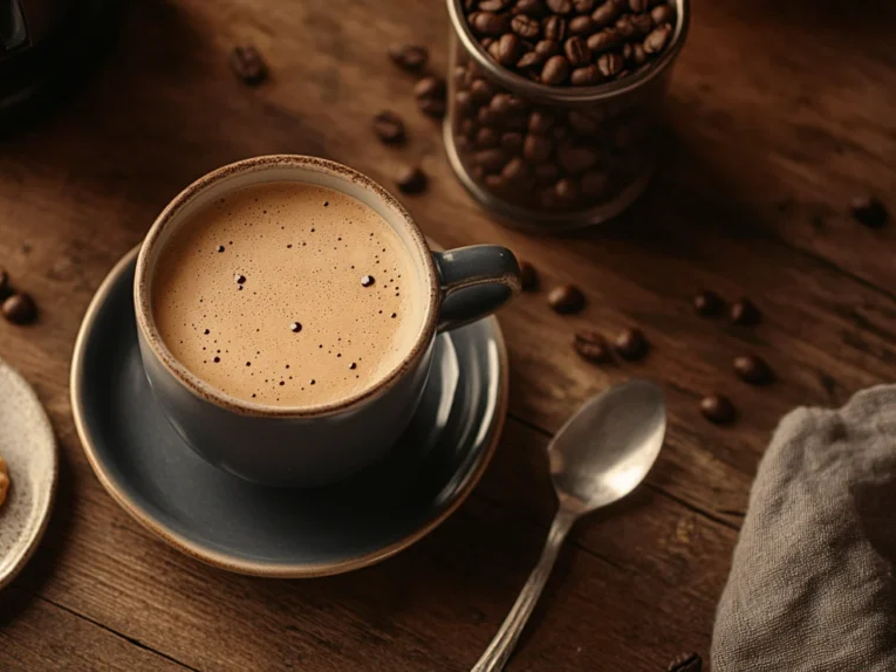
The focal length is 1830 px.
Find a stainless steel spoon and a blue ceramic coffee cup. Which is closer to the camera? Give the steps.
Stainless steel spoon: at (589, 482), depth: about 63.8 cm
Blue ceramic coffee cup: at (336, 420), depth: about 56.0 cm
Depths: 56.0 < 63.8
Closer to the camera: blue ceramic coffee cup
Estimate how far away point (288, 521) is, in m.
0.611
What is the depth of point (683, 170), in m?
0.706
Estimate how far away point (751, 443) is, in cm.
65.7
